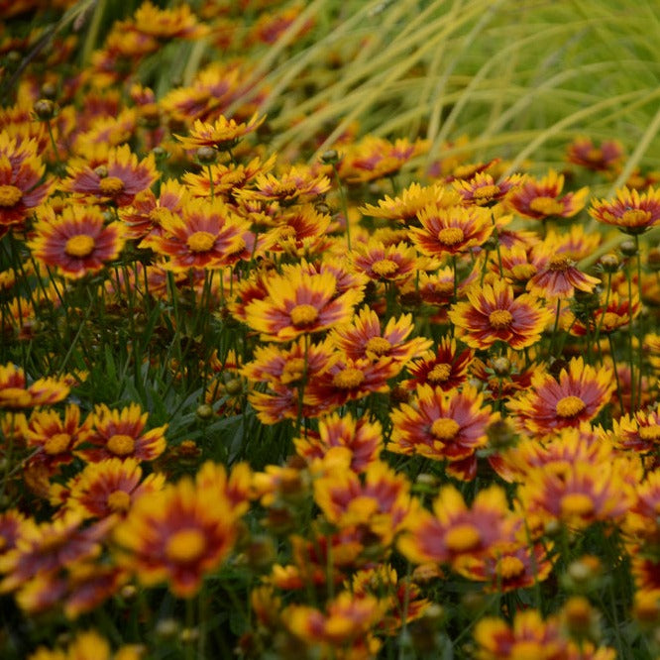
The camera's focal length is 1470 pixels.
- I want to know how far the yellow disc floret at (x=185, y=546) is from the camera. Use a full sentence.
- The camera sees the yellow disc floret at (x=185, y=546) at a depth of 458 mm.
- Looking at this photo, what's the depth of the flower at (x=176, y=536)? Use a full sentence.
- The depth at the flower at (x=176, y=536) is 464 mm.
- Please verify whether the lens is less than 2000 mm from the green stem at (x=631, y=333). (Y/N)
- Y
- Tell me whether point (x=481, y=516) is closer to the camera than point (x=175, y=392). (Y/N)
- Y
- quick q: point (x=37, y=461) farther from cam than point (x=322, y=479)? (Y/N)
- Y
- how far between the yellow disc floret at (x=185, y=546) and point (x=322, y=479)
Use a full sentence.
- The estimated distance from point (x=322, y=479) to the yellow disc floret at (x=185, y=546) is 87 mm.
